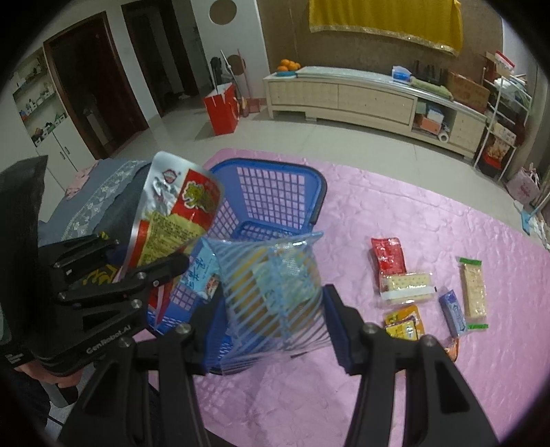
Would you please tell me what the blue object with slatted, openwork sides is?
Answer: A plastic basket
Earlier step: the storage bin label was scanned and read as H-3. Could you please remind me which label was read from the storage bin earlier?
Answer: H-3
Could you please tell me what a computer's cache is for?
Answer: It keeps frequently used data close at hand so it can be accessed more quickly.
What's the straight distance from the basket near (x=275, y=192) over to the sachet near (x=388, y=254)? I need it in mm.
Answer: 210
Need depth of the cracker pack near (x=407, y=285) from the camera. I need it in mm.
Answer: 267
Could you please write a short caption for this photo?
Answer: Grippers handle packaged goods near a container on a pink-covered table.
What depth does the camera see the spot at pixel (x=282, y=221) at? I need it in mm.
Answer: 370
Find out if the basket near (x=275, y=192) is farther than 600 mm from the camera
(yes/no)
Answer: no
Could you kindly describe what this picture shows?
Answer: A black robotic gripper holds a colourful bag beside a blue basket, while dark gripper fingers in front hold a clear plastic bag and several small packets lie on a pink table.
